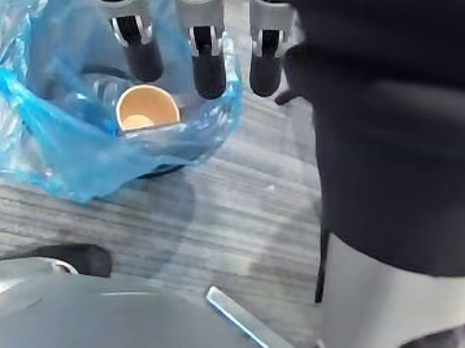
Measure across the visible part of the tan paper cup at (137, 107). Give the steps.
Actual span ~ 7.0 cm
Edge pixels: (115, 111), (174, 101)
Span in pixels = sqrt((174 - 115)**2 + (111 - 101)**2) = 60 px
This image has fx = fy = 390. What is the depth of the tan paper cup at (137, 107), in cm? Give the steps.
Depth = focal length * actual span / span in pixels = 390 * 7.0 / 60 = 45.5 cm
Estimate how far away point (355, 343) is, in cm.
7.2
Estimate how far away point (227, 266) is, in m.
0.598
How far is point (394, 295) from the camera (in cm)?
6.3
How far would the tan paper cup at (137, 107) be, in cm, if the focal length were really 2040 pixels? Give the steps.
Depth = focal length * actual span / span in pixels = 2040 * 7.0 / 60 = 238.0 cm
